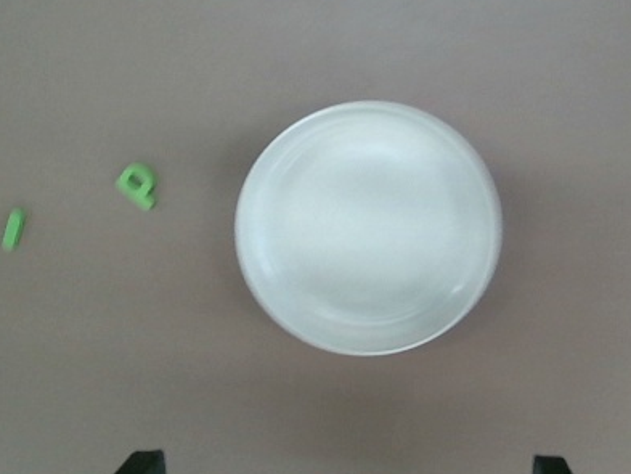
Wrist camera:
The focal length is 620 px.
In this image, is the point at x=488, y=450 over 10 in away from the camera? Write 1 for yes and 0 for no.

1

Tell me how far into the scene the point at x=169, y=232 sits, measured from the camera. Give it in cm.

51.5

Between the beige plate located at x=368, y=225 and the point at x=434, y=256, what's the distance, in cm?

5.8

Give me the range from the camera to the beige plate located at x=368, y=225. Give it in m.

0.491

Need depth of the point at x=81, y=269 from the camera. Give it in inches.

21.0

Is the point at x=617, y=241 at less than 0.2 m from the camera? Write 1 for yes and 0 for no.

0

